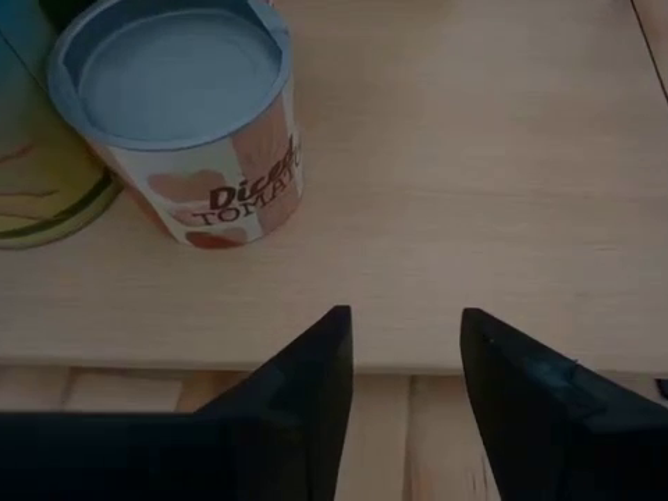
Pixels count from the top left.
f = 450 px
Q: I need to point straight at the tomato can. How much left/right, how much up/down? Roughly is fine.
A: Approximately 63mm to the left and 46mm up.
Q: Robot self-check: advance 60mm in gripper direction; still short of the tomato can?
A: no
